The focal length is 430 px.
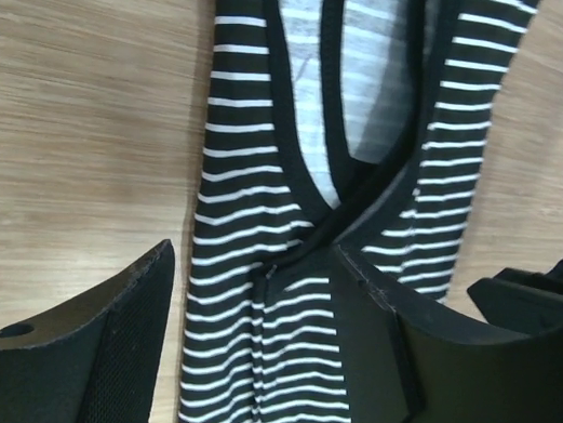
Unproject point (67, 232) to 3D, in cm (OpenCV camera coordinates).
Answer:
(-8.1, 0.8, 15.7)

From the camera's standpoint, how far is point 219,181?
0.559ft

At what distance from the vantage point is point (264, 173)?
179 mm

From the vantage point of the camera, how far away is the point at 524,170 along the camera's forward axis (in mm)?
277

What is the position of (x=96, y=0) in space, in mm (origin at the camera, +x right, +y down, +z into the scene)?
(-62, -70, 136)

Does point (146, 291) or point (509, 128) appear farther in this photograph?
point (509, 128)

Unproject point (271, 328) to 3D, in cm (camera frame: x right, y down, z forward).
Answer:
(-0.5, 5.7, 20.9)

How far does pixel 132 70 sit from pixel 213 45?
32 millimetres

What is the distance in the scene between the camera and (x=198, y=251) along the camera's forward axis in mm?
177

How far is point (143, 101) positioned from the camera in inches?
6.04

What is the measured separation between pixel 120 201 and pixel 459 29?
0.524ft

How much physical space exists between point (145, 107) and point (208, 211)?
47 millimetres

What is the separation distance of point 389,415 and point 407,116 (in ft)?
0.50

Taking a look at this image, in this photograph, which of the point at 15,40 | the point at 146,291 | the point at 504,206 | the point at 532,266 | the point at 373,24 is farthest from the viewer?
the point at 532,266

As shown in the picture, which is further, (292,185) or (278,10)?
(292,185)

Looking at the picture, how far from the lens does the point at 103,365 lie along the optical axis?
0.253 feet

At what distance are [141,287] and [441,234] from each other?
180 millimetres

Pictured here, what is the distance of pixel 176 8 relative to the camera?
0.15 meters

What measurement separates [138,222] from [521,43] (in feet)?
0.74

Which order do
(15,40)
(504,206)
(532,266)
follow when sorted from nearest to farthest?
(15,40) < (504,206) < (532,266)

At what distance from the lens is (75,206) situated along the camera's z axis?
155 mm

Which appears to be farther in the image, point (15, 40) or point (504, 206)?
point (504, 206)

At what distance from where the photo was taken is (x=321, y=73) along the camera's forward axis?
7.08 inches
